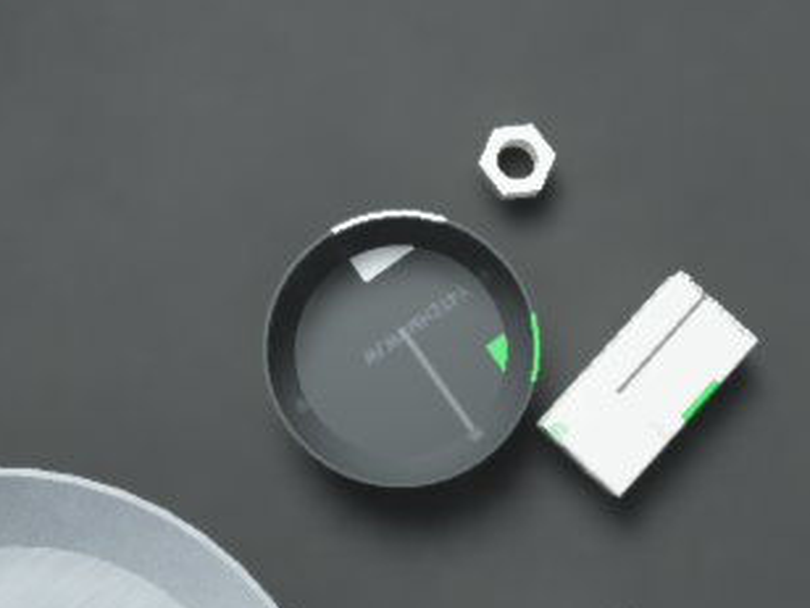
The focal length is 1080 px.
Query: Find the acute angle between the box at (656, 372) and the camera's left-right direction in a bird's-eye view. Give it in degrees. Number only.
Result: 47
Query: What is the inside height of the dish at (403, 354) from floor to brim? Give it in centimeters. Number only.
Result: 1.5
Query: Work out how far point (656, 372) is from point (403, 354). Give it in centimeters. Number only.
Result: 7.3
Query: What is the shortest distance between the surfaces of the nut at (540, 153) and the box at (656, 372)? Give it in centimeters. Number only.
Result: 4.6
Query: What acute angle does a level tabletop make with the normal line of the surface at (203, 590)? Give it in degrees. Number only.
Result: 44
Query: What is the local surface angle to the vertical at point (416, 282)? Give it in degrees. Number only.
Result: 90
